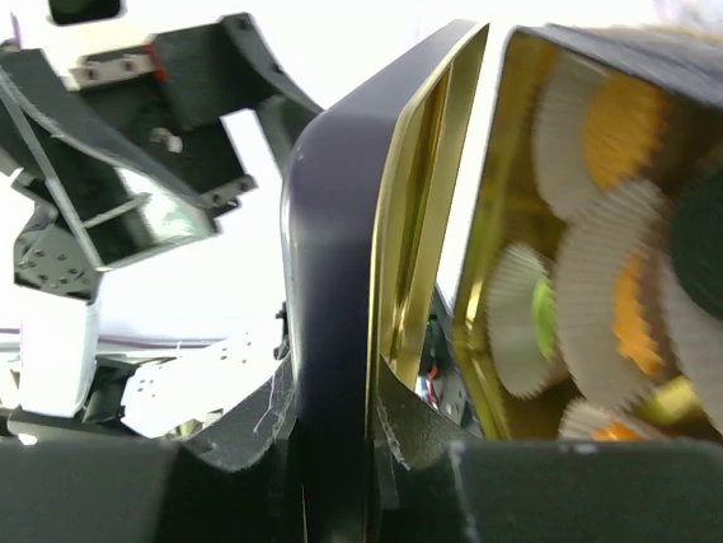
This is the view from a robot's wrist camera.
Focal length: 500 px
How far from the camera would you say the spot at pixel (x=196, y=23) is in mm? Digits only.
609

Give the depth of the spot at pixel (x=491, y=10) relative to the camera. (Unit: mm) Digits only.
359

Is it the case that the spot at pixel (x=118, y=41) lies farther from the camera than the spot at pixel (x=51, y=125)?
Yes

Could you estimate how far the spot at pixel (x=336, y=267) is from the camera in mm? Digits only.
71

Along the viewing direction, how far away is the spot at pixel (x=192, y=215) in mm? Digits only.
189

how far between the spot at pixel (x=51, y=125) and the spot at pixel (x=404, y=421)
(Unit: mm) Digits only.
201

